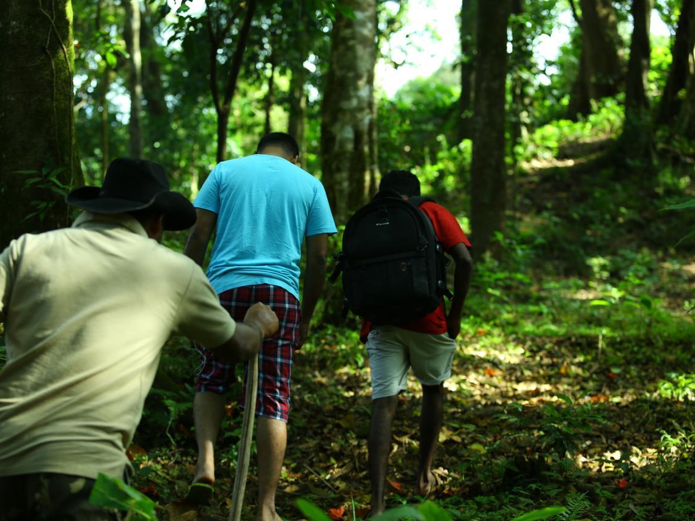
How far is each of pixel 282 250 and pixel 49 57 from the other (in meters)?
2.37

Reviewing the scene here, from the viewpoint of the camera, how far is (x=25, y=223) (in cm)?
519

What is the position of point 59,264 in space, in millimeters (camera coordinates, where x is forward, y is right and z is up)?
(2385, -909, -12)

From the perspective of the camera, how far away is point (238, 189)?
4322mm

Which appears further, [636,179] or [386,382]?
[636,179]

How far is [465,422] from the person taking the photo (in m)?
6.32

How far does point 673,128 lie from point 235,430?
13.7 metres

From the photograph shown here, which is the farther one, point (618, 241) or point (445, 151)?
point (445, 151)

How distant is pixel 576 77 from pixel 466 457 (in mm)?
22055

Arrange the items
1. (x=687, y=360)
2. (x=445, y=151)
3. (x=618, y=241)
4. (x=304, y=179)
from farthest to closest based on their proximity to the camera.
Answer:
1. (x=445, y=151)
2. (x=618, y=241)
3. (x=687, y=360)
4. (x=304, y=179)

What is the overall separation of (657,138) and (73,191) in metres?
15.7

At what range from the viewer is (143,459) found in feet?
16.5

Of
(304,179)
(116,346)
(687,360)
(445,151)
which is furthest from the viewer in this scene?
(445,151)

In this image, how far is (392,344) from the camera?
4.81m

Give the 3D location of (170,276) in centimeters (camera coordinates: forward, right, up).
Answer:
(253, -59, -5)

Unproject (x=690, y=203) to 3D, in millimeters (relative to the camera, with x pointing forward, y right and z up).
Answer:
(4108, 1870, 310)

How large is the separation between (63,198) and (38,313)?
306cm

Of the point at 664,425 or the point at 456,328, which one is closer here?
the point at 456,328

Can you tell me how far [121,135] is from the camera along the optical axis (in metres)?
24.0

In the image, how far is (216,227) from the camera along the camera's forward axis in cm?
460

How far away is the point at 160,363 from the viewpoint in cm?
593

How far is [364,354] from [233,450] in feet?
8.94

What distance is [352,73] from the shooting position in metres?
8.56
